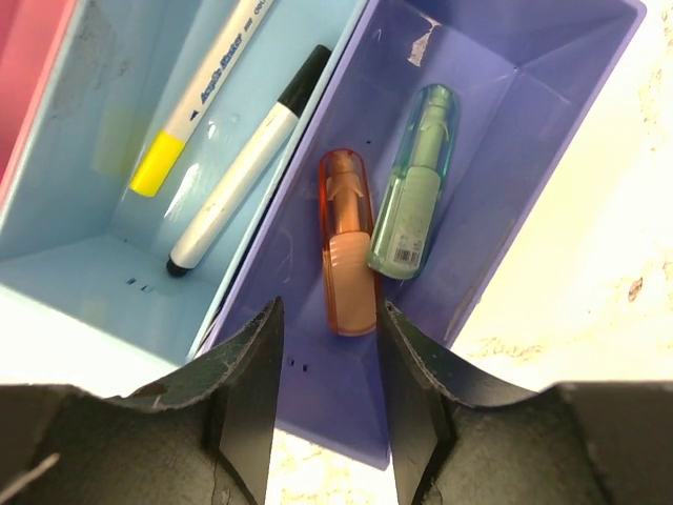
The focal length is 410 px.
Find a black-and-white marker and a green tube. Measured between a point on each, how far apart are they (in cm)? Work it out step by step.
Black-and-white marker: pixel (247, 158), depth ~ 18.9 cm
Green tube: pixel (412, 200), depth ~ 17.7 cm
Gap in the image plane ~ 7.7 cm
Depth gap = 18.9 - 17.7 = 1.2 cm
Distance = sqrt(gap in the image plane**2 + depth gap**2) = sqrt(7.7**2 + 1.2**2) = 7.8 cm
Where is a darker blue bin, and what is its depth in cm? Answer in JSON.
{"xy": [526, 116], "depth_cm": 15.8}
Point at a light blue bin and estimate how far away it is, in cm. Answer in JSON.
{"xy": [84, 168], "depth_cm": 15.5}
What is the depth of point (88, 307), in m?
0.139
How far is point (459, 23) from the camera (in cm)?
17.3
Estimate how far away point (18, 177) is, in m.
0.125
